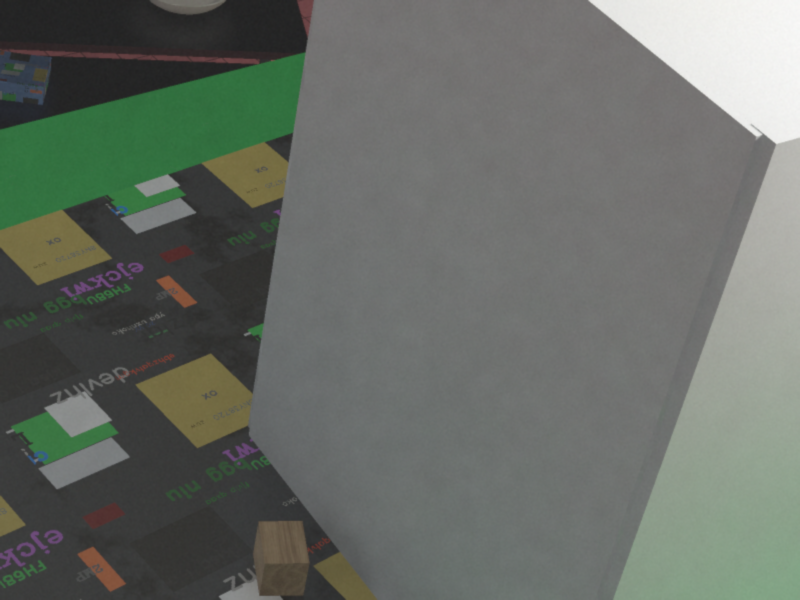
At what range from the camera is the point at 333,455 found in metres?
1.001

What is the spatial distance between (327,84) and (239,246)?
1.096ft

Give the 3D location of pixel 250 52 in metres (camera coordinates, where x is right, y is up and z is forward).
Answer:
(-0.179, 0.297, 2.148)

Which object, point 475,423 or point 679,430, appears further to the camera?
point 475,423

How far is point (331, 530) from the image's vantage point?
1.026 metres

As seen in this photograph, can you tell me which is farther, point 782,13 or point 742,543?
point 742,543

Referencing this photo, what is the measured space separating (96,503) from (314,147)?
9.80 inches

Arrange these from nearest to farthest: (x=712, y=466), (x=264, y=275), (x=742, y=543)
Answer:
(x=712, y=466)
(x=742, y=543)
(x=264, y=275)

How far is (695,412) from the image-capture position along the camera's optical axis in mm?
754

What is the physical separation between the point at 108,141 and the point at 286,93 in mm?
159

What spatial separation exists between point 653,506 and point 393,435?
0.638 feet

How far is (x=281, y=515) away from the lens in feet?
3.404

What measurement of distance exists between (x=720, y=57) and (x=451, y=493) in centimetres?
29.6

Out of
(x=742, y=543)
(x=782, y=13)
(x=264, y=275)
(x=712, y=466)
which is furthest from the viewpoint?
(x=264, y=275)

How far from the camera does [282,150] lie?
4.348 feet

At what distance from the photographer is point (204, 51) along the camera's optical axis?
7.004 feet

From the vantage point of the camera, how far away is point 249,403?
110.7 centimetres

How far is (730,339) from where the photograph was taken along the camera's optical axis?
733 millimetres

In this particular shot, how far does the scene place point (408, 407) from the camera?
36.26 inches

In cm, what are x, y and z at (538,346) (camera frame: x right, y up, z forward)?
(6.3, -2.1, 81.3)

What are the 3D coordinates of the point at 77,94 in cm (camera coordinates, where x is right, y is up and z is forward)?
(-42.2, 26.9, 234.6)

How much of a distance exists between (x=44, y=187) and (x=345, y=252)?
15.01 inches

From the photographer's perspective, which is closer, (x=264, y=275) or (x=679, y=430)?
(x=679, y=430)
